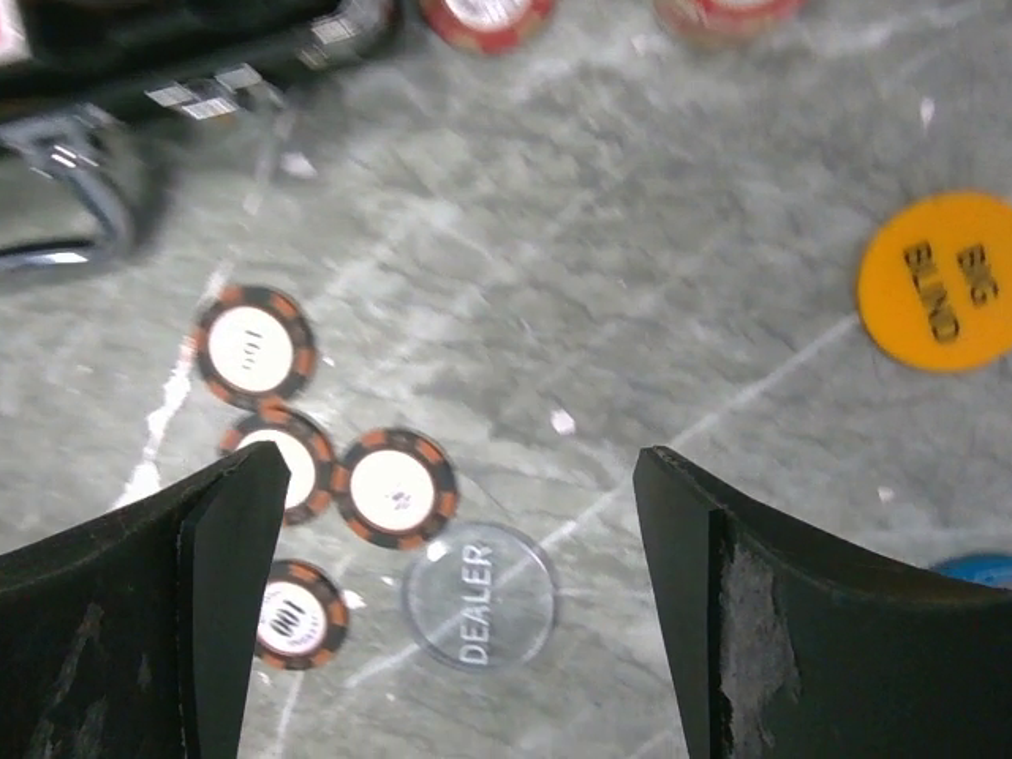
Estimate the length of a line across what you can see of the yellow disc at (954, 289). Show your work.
Real span ≈ 4.9 cm
Opposite edges: (954, 193), (954, 370)
Span in pixels = 370 - 193 = 177 px
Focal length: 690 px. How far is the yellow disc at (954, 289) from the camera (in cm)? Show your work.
Distance from the camera = focal length · real span / span in pixels = 690 · 4.9 / 177 = 19.1 cm
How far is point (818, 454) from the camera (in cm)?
20.3
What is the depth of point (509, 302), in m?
0.207
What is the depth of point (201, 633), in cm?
10.6
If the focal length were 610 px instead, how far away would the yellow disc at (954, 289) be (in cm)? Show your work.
Distance from the camera = focal length · real span / span in pixels = 610 · 4.9 / 177 = 16.9 cm
